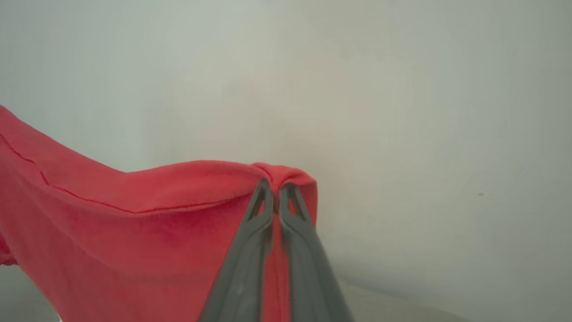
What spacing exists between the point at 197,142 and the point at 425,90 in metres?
0.47

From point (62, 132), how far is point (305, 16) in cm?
84.3

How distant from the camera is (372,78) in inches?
15.18

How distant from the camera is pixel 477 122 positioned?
14.10 inches

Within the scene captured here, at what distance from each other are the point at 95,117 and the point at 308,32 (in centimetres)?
62.9

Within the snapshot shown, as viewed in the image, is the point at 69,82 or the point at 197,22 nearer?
the point at 197,22

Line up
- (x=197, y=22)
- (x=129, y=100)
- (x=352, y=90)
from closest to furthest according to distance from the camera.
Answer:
(x=352, y=90), (x=197, y=22), (x=129, y=100)

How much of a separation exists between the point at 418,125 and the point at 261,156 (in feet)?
0.97

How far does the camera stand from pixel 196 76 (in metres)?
0.50

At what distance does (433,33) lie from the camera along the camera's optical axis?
33.6cm

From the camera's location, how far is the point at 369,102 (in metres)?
0.40

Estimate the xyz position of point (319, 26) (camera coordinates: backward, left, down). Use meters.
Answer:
(-0.382, -0.051, -0.205)

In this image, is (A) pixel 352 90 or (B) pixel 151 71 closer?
(A) pixel 352 90

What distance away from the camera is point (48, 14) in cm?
56.5

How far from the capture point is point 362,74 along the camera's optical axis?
1.275 ft

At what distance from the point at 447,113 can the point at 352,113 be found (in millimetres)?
141

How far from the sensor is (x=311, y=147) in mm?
472

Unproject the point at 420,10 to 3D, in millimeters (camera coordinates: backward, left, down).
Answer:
(-331, -178, -201)

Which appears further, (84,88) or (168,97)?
(84,88)

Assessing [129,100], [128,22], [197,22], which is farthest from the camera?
[129,100]

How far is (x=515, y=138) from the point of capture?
1.141 feet

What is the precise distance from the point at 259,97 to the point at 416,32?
26.8 cm

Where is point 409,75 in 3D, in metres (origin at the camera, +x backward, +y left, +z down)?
(-0.366, -0.183, -0.127)
